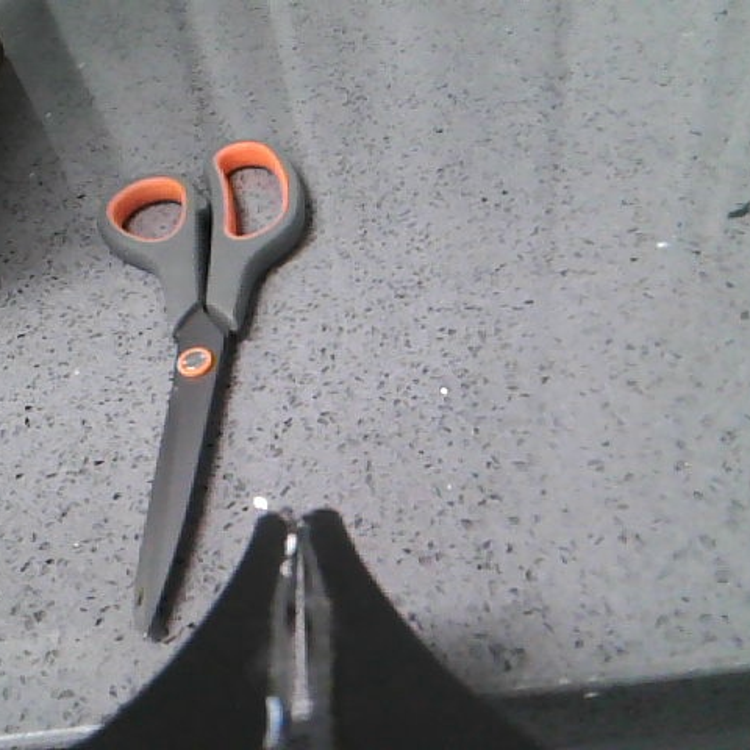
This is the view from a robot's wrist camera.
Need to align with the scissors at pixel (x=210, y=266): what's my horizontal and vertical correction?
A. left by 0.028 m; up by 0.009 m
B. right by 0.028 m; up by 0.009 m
A. left by 0.028 m; up by 0.009 m
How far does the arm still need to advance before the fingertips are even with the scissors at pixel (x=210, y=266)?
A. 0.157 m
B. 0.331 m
A. 0.157 m
